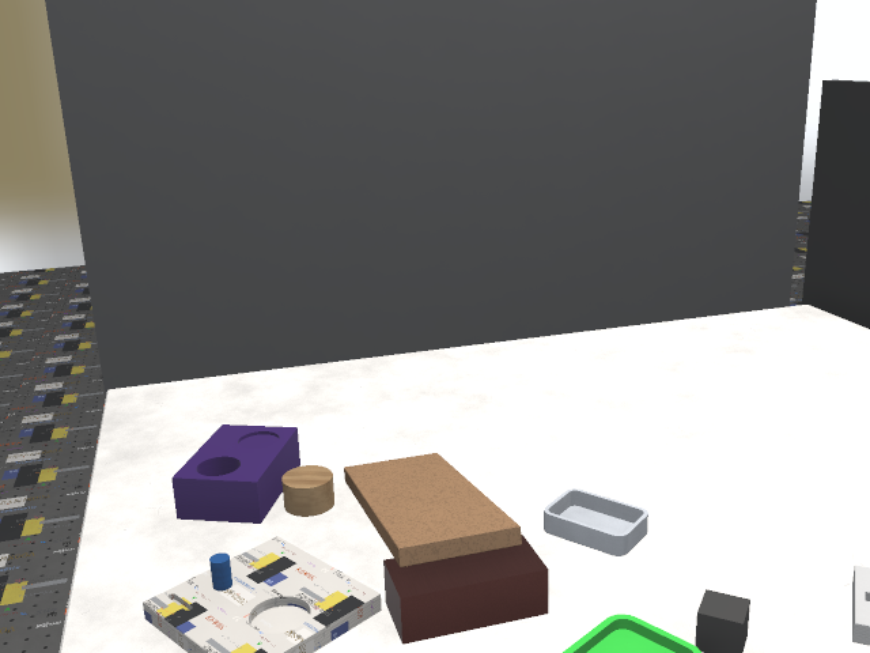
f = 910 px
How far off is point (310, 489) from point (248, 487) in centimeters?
Around 5.1 cm.

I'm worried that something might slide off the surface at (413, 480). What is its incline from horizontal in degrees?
Around 10 deg.

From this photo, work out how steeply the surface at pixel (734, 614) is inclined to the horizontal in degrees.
Around 1 deg.

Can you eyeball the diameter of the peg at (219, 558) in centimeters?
Around 1.4 cm.

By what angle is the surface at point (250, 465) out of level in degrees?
Around 0 deg.

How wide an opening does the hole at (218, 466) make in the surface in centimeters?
Around 3.7 cm.

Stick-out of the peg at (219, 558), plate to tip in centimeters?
Around 2.2 cm.

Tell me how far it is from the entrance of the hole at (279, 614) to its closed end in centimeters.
Around 0.8 cm.

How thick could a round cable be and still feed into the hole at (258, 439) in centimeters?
Around 3.7 cm.

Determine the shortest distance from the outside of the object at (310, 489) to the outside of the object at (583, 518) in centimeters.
Around 18.2 cm.

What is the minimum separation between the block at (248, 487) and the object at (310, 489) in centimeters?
Around 0.9 cm.

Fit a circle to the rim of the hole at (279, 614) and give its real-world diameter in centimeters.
Around 4.2 cm.

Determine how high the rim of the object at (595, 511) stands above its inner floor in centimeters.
Around 1.4 cm.

